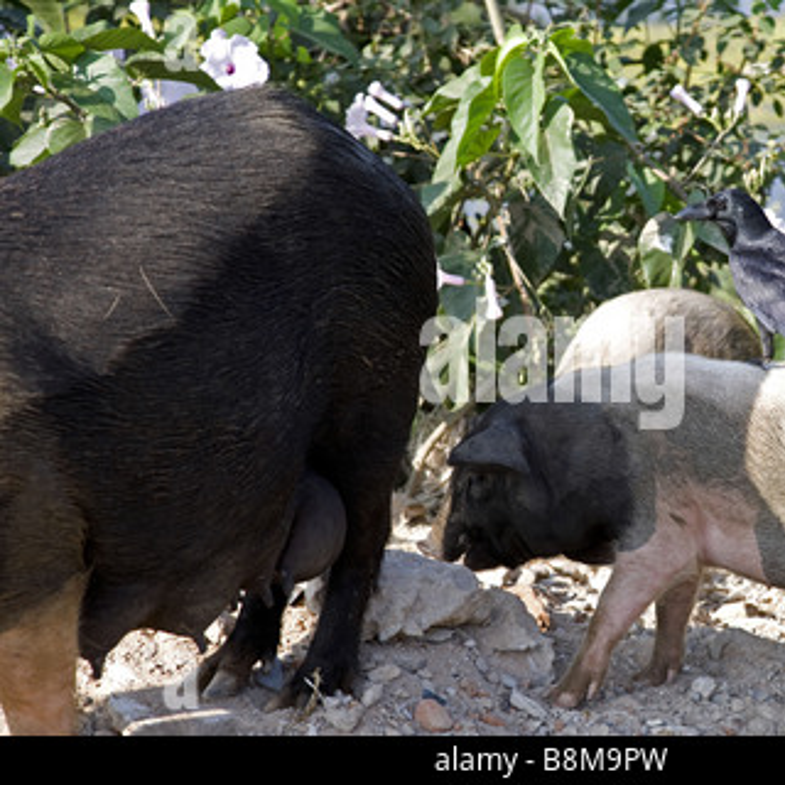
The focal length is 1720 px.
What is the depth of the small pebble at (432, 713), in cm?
396.5
